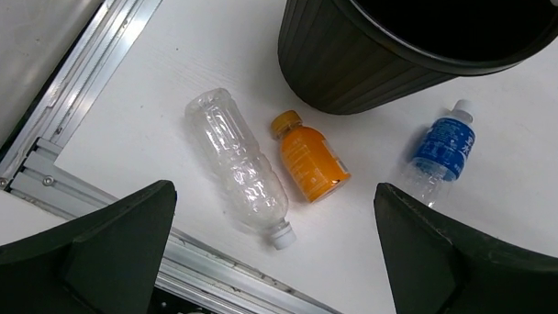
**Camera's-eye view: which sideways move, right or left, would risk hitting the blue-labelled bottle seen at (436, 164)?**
Right.

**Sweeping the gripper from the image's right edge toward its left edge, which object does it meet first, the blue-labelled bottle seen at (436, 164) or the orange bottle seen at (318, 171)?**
The blue-labelled bottle.

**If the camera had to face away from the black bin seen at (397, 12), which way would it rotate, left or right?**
Left.

